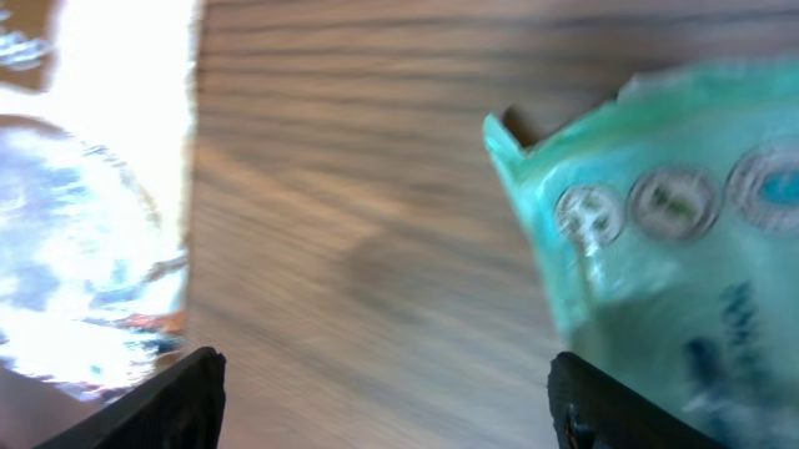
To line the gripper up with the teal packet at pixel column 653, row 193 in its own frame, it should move 2.4 inches to the right and 1.5 inches up.
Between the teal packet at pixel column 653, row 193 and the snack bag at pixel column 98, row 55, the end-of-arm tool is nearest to the teal packet.
